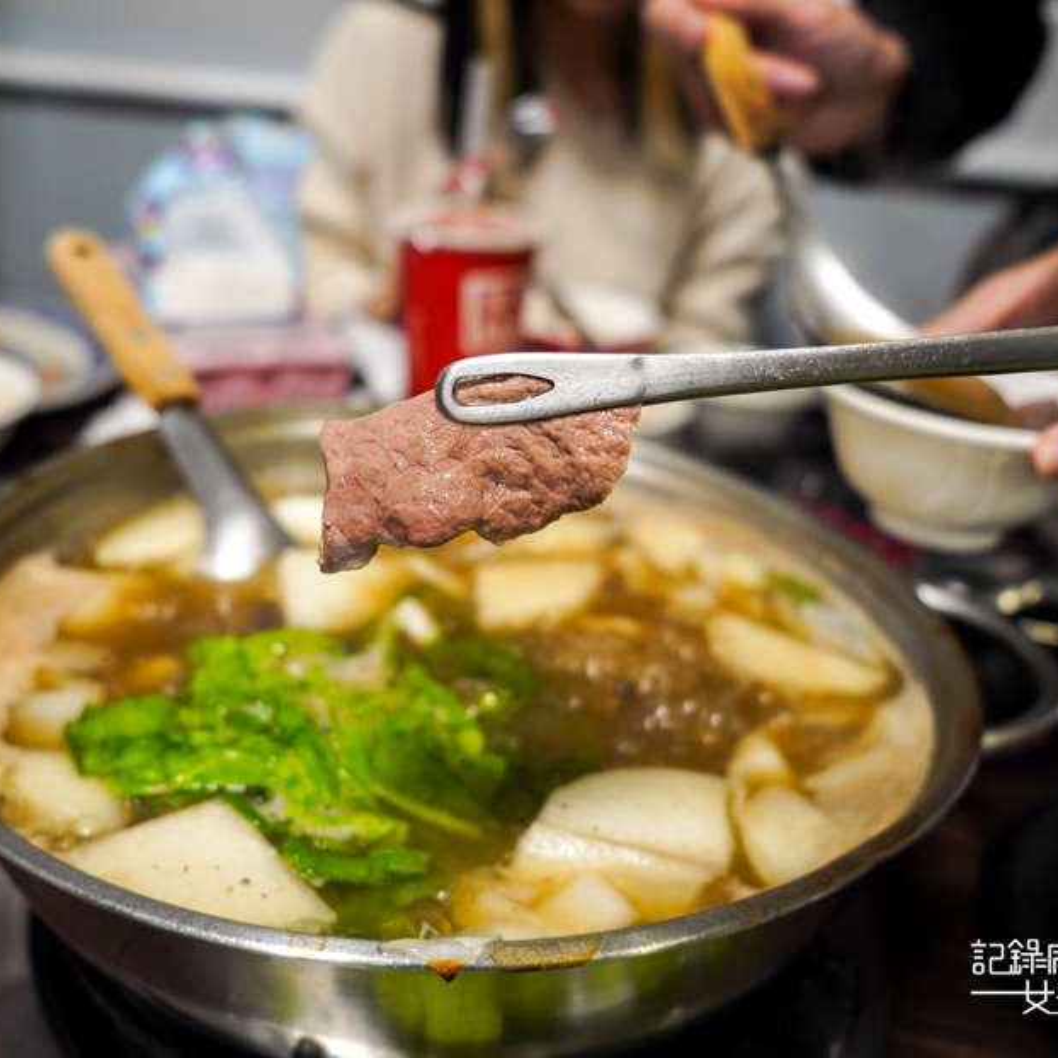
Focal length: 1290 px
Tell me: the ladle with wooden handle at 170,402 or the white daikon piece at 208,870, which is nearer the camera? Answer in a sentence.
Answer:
That's the white daikon piece.
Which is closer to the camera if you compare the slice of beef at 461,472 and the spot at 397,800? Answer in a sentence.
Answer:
The slice of beef at 461,472 is the nearer one.
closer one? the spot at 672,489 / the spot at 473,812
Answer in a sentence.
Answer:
The spot at 473,812 is nearer.
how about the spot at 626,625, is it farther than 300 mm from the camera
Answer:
Yes
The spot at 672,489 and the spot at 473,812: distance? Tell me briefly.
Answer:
Best guess: 184 mm.
